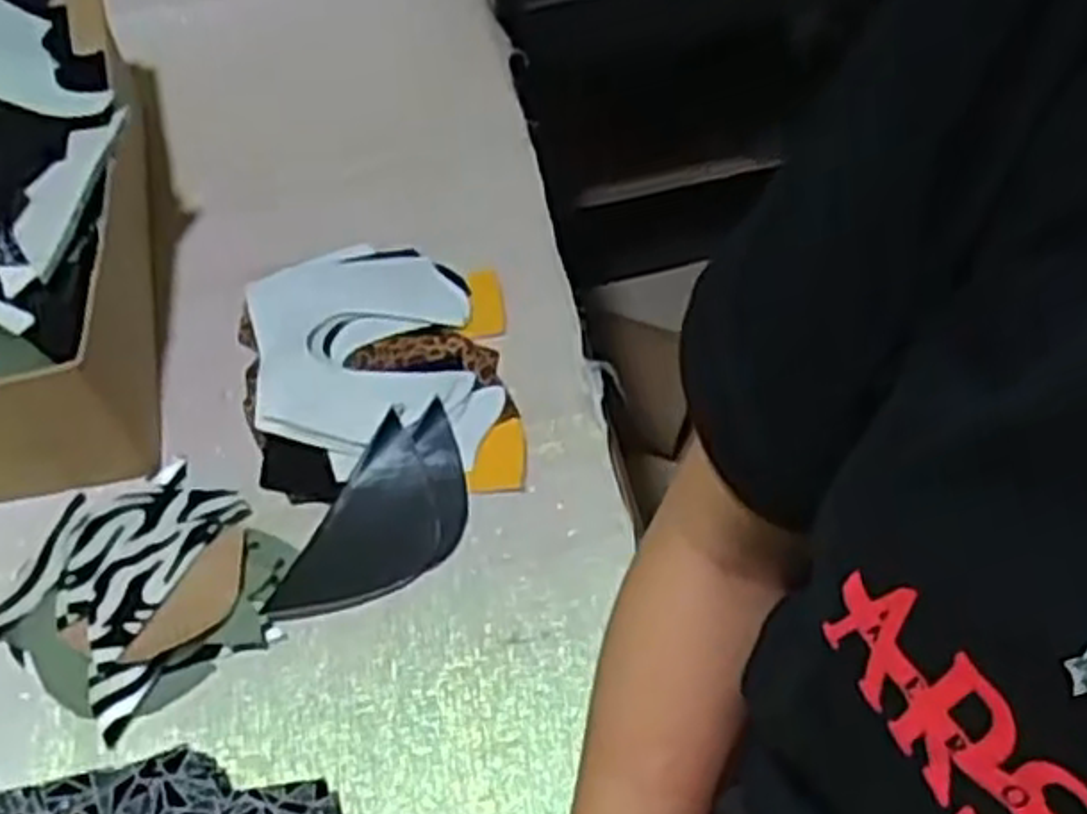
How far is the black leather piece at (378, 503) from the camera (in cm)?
64.9
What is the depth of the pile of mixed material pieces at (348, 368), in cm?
68.8
